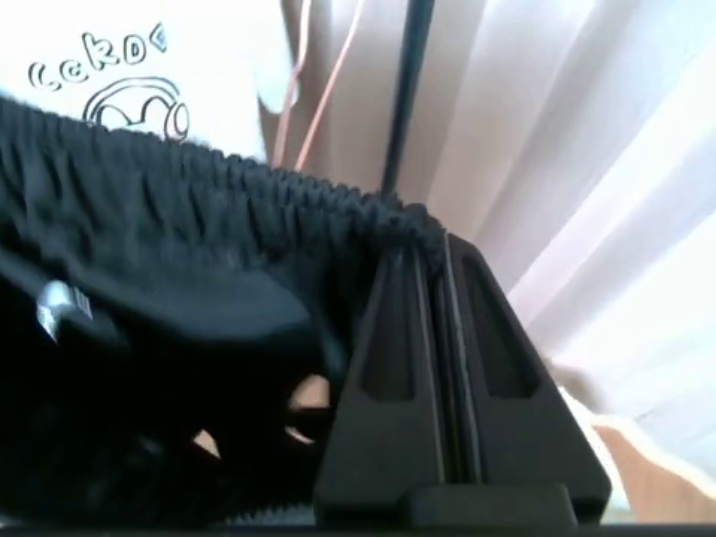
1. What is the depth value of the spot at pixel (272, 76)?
73.7 cm
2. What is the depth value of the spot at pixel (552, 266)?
90.7 cm
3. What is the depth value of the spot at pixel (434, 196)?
85.8 cm
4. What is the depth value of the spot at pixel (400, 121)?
45.3 cm
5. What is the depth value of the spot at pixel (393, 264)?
11.5 cm
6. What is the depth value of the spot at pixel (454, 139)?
74.0 cm
